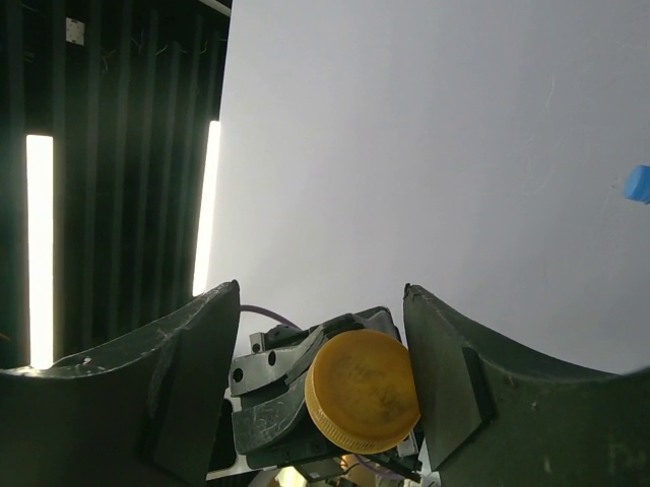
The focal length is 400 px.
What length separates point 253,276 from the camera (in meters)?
0.912

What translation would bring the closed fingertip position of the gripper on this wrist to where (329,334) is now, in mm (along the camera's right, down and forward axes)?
(4, 18, 7)

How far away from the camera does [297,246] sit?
850 mm

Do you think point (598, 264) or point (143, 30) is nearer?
point (598, 264)

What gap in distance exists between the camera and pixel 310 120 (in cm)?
78.8

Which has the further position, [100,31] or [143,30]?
[143,30]

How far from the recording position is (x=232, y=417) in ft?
0.734

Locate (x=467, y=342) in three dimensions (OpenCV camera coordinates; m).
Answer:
(0.031, 0.022, 0.088)

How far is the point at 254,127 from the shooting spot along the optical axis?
842 millimetres

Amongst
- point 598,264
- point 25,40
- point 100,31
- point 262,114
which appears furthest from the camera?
point 100,31

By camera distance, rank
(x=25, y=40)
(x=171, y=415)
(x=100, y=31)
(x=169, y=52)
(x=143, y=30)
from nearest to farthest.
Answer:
(x=171, y=415)
(x=25, y=40)
(x=100, y=31)
(x=143, y=30)
(x=169, y=52)

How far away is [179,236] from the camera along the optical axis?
7.916 feet

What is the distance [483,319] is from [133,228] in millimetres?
1983

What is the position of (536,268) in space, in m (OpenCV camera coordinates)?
(0.359, 0.043, 0.675)

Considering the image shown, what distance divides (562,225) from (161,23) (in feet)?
6.804

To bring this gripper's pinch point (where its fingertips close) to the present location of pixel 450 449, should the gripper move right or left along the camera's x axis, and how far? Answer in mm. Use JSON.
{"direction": "right", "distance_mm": 32}

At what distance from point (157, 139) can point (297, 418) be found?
2.215 meters

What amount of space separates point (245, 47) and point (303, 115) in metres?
0.195

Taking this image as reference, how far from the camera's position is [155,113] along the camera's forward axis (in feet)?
6.759

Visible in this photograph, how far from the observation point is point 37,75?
163.7 centimetres

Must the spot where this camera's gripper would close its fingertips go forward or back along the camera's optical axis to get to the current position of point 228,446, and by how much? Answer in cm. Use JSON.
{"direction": "forward", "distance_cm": 9.0}

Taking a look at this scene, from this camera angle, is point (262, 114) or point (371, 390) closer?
point (371, 390)

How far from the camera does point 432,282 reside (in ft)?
2.466

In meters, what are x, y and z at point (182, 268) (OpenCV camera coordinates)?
(-0.913, 0.161, 2.514)

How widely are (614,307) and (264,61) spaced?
0.778m

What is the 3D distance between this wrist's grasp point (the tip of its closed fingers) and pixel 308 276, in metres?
0.707

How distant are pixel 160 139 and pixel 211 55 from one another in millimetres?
565
